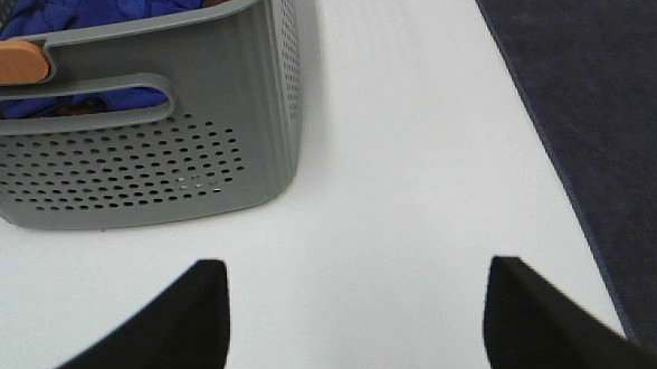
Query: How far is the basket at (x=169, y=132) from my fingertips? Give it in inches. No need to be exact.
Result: 10 inches
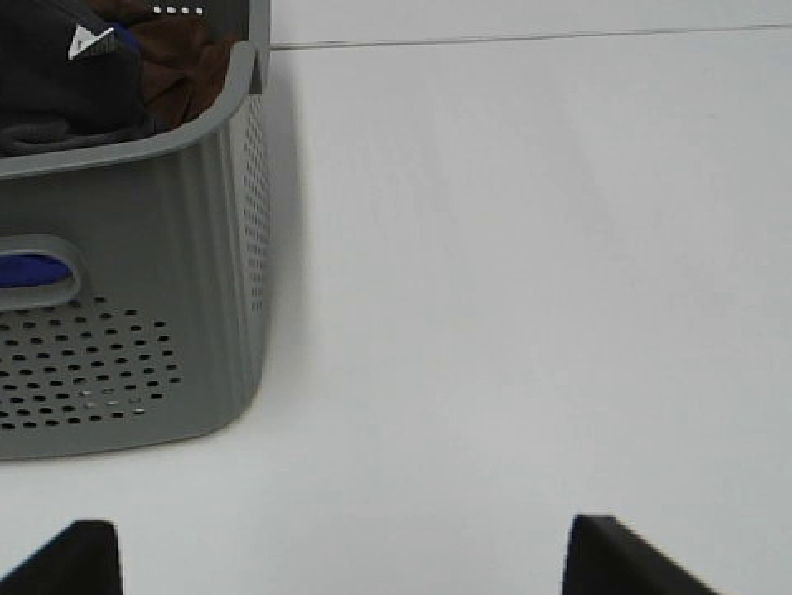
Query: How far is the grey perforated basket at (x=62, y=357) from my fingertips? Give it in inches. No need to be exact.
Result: 11 inches
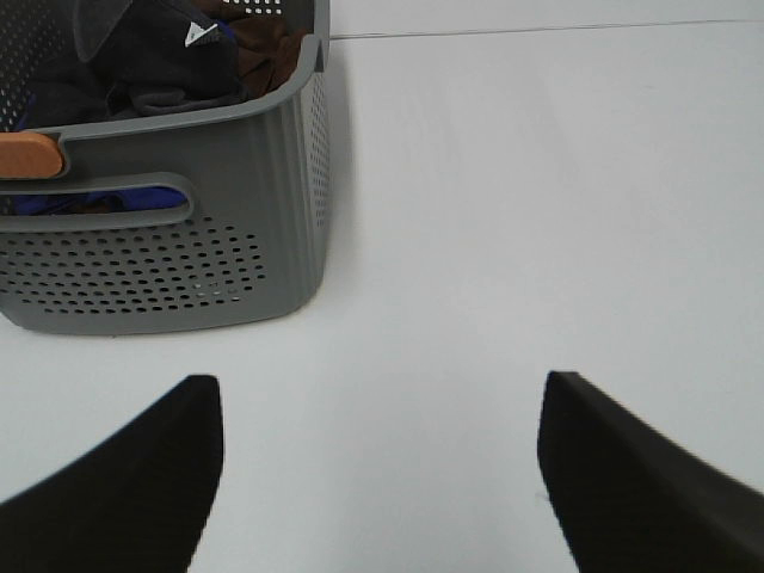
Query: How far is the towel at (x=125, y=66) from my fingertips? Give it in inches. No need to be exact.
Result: 16 inches
